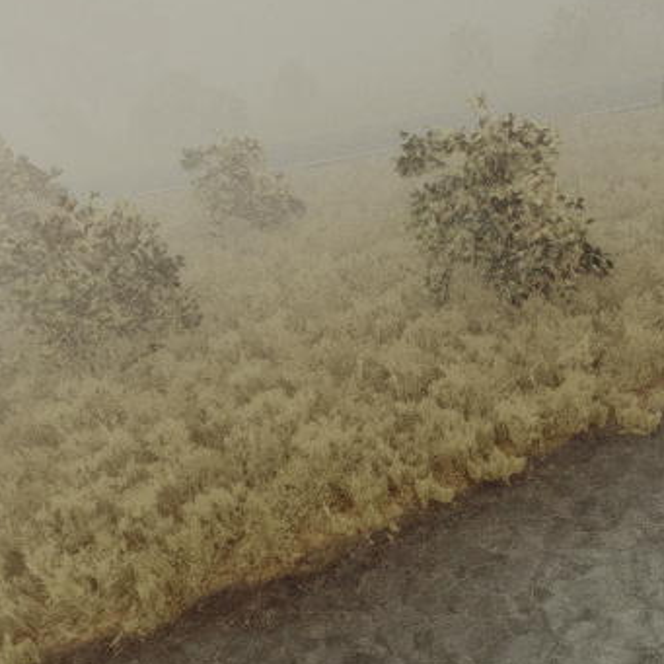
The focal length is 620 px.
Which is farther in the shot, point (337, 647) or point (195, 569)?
point (195, 569)

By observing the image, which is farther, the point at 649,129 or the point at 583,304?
the point at 649,129

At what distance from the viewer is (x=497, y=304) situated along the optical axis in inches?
363

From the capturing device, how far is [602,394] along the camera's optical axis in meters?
7.10

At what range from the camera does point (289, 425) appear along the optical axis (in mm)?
7087

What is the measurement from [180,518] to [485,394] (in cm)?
372

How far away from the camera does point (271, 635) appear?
200 inches

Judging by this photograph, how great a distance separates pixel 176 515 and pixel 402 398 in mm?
3110

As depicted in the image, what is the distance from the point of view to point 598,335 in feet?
26.6

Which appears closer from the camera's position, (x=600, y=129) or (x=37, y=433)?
(x=37, y=433)

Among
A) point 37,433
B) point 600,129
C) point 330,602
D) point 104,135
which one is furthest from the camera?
point 104,135

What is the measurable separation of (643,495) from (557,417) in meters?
1.21

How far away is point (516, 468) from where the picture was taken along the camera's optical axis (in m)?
6.33

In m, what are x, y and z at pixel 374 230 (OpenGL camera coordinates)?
(0.95, 2.11, -13.70)

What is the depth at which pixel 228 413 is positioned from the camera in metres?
7.95

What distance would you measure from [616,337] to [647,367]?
0.95 m

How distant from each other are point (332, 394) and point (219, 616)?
3.13 m

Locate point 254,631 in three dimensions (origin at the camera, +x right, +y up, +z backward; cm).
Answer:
(-67, -259, -514)

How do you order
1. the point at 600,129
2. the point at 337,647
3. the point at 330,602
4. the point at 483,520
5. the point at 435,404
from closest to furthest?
the point at 337,647, the point at 330,602, the point at 483,520, the point at 435,404, the point at 600,129
